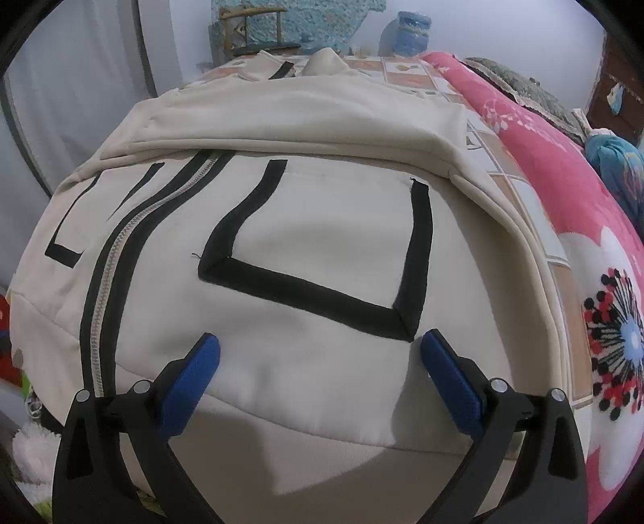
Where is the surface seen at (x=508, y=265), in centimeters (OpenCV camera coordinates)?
(11.5, -0.1, 12.0)

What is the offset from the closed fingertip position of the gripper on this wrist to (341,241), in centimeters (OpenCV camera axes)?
(1.1, -5.0, 0.5)

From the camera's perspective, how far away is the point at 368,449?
82 mm

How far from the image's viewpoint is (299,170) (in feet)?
0.560

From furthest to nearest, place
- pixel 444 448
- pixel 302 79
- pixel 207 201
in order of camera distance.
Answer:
pixel 302 79, pixel 207 201, pixel 444 448

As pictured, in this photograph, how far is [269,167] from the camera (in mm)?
175

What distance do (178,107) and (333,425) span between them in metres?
0.377

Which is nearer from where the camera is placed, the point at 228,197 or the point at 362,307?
the point at 362,307

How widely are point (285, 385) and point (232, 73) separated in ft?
1.890

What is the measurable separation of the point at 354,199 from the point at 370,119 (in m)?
0.080

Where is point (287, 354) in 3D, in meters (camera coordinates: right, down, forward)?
(-0.014, 0.038, 0.103)

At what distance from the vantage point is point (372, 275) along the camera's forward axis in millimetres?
125

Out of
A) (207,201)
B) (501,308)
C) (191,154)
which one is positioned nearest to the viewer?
(501,308)

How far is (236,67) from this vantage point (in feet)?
1.363

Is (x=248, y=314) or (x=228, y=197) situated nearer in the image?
(x=248, y=314)

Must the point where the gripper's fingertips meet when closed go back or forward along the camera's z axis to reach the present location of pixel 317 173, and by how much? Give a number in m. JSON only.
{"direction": "forward", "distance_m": 0.039}

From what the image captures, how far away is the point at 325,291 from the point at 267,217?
0.188 feet

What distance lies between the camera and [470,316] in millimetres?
112

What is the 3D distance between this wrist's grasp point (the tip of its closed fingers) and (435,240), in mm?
87

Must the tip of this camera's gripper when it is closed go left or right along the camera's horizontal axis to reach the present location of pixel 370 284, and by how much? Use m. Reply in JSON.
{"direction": "right", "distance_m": 0.024}

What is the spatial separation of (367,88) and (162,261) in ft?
0.936

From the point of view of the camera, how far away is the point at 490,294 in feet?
0.382

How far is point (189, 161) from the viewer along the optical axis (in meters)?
0.184

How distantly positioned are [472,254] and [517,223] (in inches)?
1.49

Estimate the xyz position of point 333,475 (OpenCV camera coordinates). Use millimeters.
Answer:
(6, 86, 76)

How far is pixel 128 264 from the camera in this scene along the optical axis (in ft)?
0.380

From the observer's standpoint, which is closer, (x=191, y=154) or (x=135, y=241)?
(x=135, y=241)
